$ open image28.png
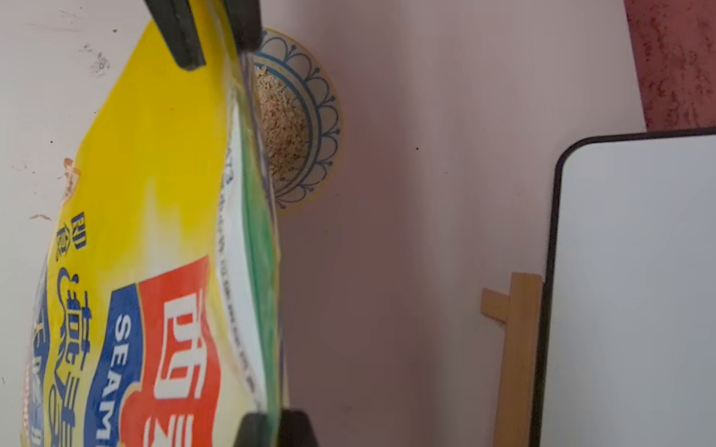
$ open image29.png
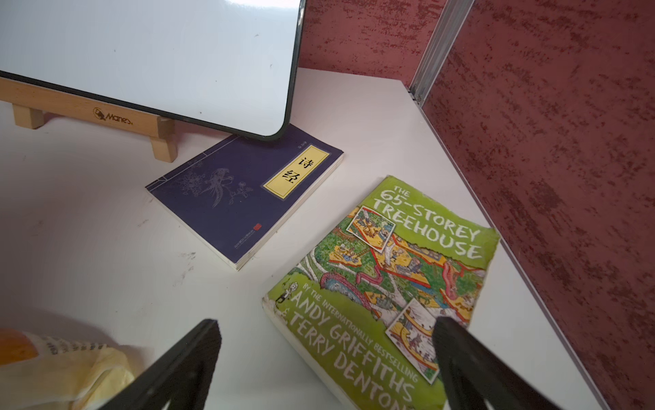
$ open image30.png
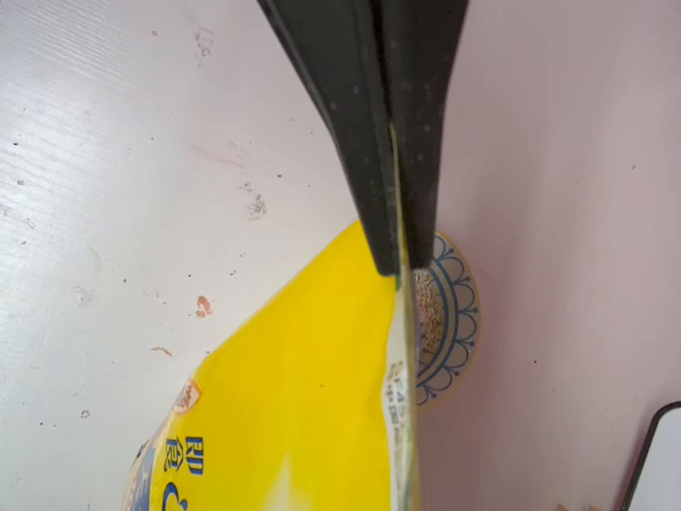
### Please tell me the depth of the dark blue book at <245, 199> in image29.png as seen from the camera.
240 mm.

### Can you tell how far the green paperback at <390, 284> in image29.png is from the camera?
191 mm.

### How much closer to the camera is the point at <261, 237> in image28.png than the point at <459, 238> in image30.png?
273 mm.

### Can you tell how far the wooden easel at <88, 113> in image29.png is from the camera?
219 mm.

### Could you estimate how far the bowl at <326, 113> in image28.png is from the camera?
338 mm.

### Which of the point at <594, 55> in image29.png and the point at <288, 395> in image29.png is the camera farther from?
The point at <594, 55> in image29.png.

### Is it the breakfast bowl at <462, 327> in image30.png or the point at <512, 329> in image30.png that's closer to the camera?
The breakfast bowl at <462, 327> in image30.png.

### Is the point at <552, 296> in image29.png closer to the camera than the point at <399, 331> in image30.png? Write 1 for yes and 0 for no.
0

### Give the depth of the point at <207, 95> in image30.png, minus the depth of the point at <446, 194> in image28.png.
-98 mm.

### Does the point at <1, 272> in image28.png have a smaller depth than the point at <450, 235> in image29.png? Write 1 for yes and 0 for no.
0

